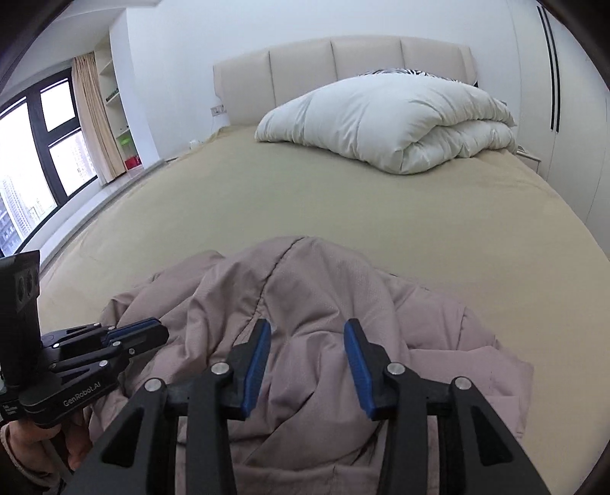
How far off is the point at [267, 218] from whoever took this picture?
0.416 m.
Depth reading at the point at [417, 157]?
0.450 m.
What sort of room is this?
It is a bedroom with white walls and a large window on the left.
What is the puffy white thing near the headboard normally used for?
Keeping warm while sleeping
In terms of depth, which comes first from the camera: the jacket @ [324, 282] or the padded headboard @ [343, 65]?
The jacket.
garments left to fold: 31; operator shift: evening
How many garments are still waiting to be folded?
There are 31 garments left to fold.
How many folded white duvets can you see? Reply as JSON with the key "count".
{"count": 1}
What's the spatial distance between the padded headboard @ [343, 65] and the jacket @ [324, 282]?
1.577 m.
